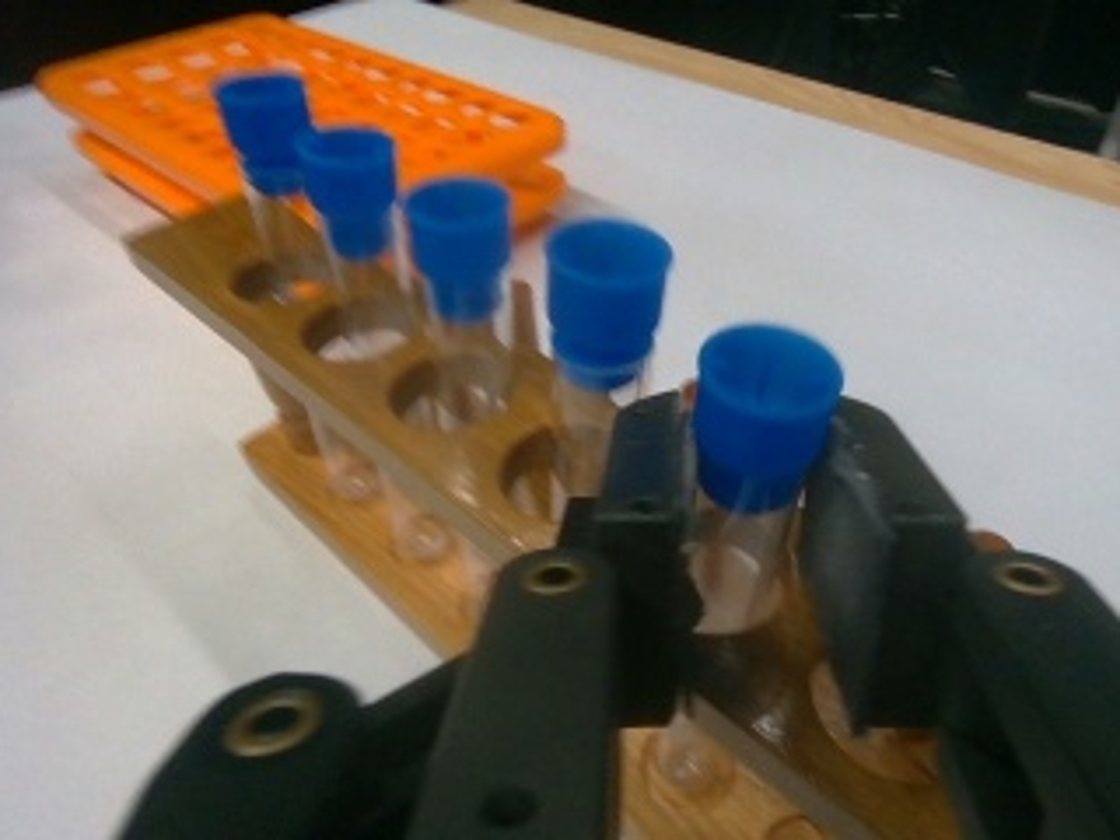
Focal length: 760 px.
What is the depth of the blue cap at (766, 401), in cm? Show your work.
Physical span ≈ 2.1 cm
Edge pixels: (753, 513), (776, 325)
Span in pixels = √((776 − 753)² + (513 − 325)²) = 189 px
Distance = focal length × physical span / span in pixels = 760 × 2.1 / 189 = 8.4 cm
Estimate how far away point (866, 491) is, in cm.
7.6
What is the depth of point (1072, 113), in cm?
195.6
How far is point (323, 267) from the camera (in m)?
0.161
